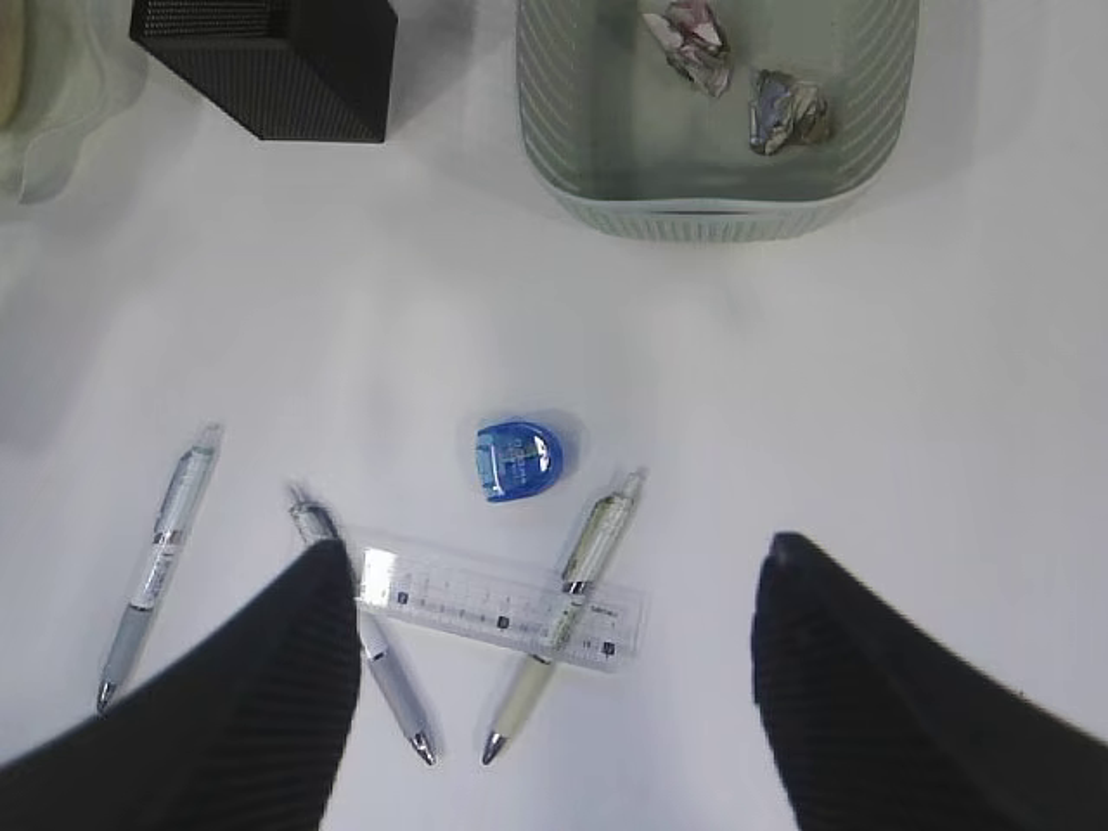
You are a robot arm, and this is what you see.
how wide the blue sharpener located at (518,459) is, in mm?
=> About 43 millimeters.
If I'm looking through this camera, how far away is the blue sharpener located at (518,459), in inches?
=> Roughly 15.7 inches from the viewpoint.
